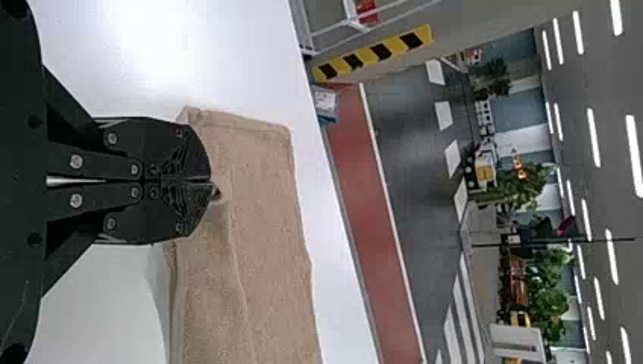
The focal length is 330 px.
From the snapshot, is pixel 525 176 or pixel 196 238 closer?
pixel 196 238

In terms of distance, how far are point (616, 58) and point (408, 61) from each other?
4793 mm

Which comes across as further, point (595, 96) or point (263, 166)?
point (595, 96)

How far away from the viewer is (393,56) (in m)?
1.99

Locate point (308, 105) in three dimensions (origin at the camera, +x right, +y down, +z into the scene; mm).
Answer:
(-22, -124, 542)

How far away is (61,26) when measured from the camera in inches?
10.16

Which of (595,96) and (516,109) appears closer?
(595,96)

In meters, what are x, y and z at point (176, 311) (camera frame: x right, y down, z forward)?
(-0.124, 0.112, 0.279)

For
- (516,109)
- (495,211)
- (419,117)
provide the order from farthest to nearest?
(516,109) → (495,211) → (419,117)

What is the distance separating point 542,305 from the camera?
30.040 ft

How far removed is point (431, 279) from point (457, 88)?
7176 millimetres

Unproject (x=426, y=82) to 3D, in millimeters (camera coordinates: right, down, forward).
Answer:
(1898, -1769, 5912)

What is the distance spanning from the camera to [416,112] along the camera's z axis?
4.79 meters

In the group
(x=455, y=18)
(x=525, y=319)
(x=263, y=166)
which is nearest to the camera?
(x=263, y=166)

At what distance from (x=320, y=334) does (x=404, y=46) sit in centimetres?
184.0

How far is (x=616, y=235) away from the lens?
21.470ft

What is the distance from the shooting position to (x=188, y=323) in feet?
0.92

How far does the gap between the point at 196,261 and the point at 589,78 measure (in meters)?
8.54

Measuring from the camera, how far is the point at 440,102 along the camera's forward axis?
6.86 metres

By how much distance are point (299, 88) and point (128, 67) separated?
27.2 cm

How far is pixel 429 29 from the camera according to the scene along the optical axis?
1.83 metres

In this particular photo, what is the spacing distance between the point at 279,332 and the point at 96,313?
0.654 ft

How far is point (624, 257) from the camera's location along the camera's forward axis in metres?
6.23
